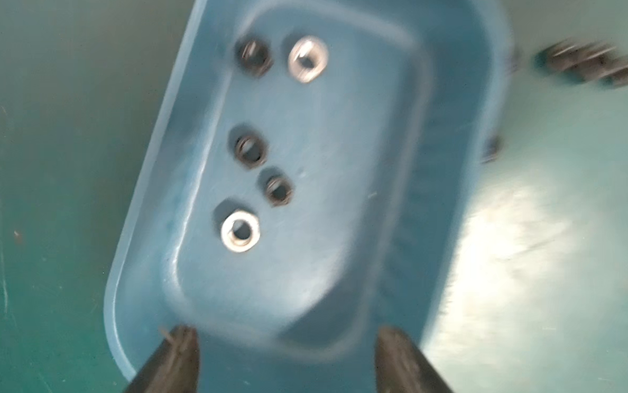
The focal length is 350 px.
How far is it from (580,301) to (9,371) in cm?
39.0

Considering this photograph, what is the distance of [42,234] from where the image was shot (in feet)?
0.737

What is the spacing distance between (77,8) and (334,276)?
24.1 centimetres

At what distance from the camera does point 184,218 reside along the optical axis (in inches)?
9.18

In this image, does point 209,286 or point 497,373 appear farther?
point 497,373

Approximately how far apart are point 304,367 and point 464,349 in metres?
0.113

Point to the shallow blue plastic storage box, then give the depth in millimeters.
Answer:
[440, 170], 214 millimeters

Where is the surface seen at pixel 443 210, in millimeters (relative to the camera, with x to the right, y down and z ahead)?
(70, 6, 203)

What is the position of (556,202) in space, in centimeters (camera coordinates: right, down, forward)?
(17.2, 0.2, 27.0)

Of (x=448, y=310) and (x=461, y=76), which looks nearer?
(x=461, y=76)

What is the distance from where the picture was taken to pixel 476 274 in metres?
0.267

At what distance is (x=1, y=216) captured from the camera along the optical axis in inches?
8.66

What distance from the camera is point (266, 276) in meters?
0.245

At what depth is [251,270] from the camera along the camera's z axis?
0.243m

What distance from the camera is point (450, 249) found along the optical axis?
0.195 m

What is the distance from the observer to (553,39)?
25.8 cm

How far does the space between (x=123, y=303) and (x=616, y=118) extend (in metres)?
0.345

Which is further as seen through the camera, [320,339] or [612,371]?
[612,371]
